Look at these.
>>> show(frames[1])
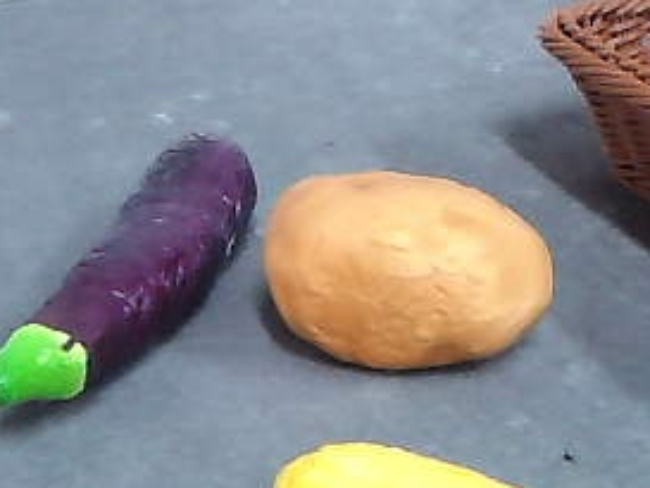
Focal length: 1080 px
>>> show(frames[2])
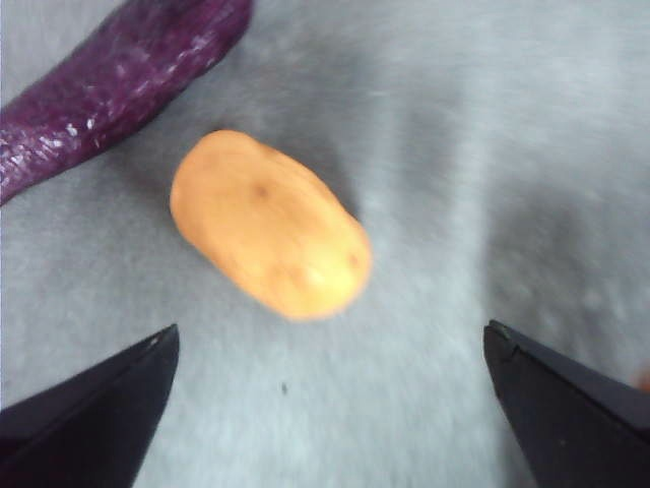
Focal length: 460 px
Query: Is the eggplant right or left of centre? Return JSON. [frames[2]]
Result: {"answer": "left"}
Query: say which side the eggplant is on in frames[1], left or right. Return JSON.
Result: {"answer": "left"}
